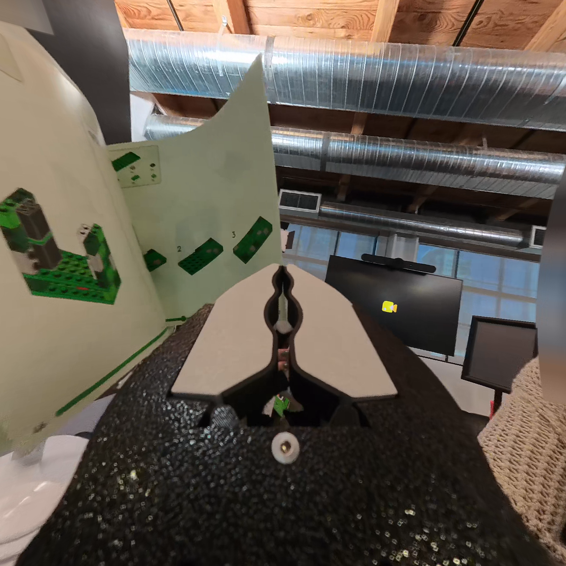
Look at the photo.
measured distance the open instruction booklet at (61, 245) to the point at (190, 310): 0.10 meters
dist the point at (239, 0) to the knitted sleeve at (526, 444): 3.11 meters
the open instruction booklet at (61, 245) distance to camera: 0.11 meters
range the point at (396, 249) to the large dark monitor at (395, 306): 1.50 meters
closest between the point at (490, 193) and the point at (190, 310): the point at (190, 310)
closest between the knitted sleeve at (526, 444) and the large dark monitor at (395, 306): the knitted sleeve
